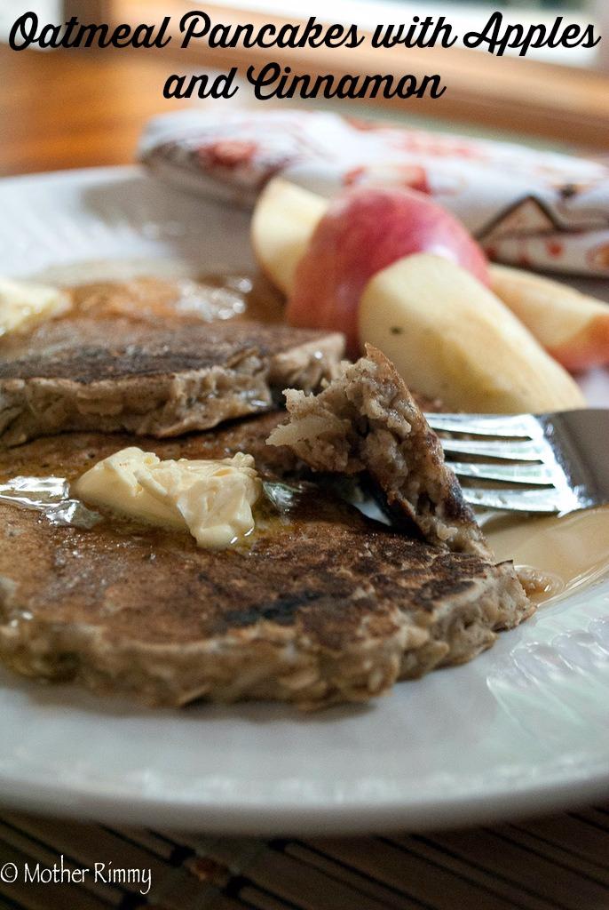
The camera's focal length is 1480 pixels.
* **object width the peeled apple wedge @ (459, 340):** 3.1cm
* **the melting butter pat @ (178, 493) distance from lens:** 29.1cm
* **the melting butter pat @ (178, 493) size along longest axis:** 3.5cm
* **the peeled apple wedge @ (459, 340) range from camera:** 38.3cm
